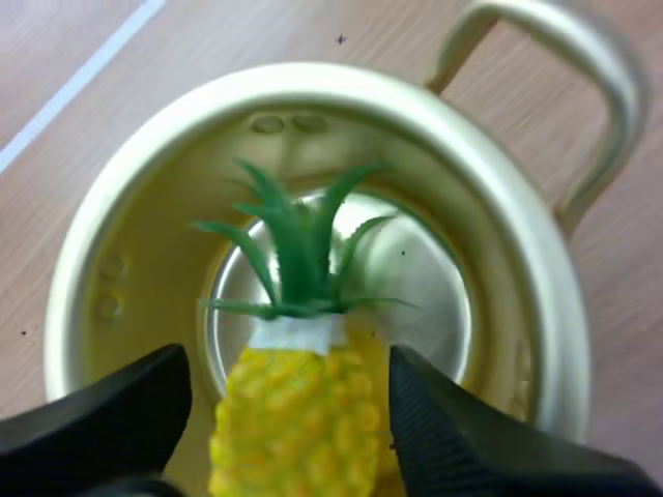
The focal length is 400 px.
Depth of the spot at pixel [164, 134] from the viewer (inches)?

Around 5.3 in.

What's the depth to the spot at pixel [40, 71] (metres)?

The spot at pixel [40, 71] sits about 0.257 m away.

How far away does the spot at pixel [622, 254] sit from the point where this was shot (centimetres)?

Roughly 14.9 cm from the viewpoint.

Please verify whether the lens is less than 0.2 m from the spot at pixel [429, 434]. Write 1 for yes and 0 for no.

1

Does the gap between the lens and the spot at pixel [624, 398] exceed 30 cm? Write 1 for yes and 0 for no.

0

